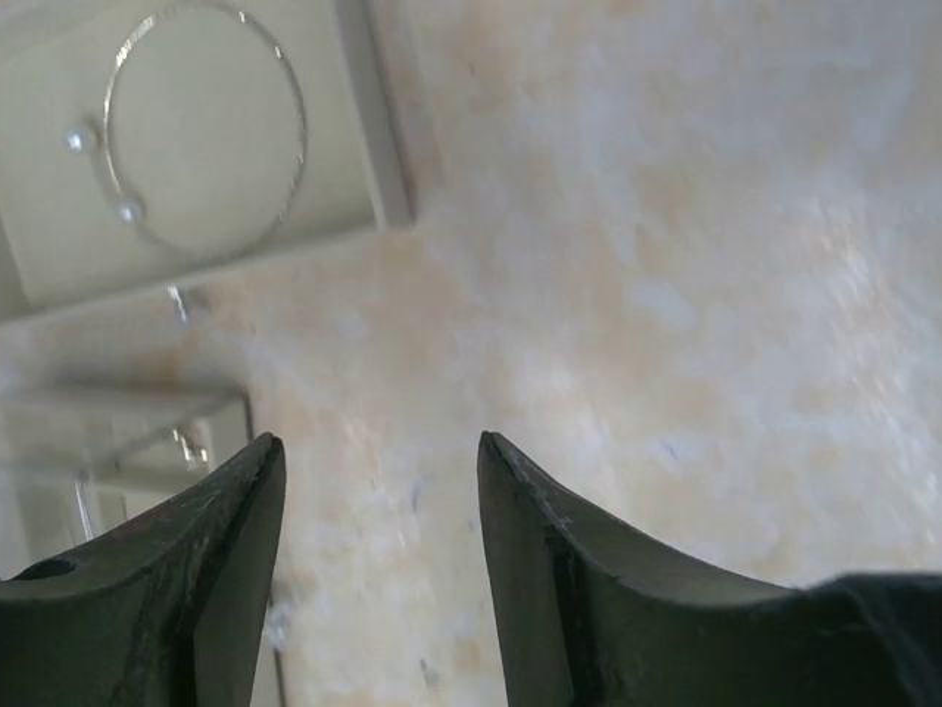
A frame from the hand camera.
How far away from the fingertips is the beige compartmented tray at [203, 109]?
20.3 cm

